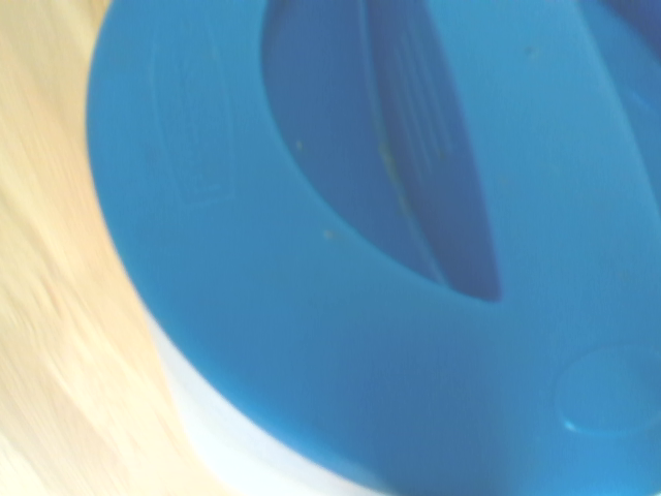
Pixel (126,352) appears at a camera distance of 502 millimeters.
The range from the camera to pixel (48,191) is 455 millimeters.
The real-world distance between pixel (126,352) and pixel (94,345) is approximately 25 millimeters.
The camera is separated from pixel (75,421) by 501 millimeters.
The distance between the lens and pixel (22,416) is 486 millimeters.
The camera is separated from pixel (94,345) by 492 millimeters.
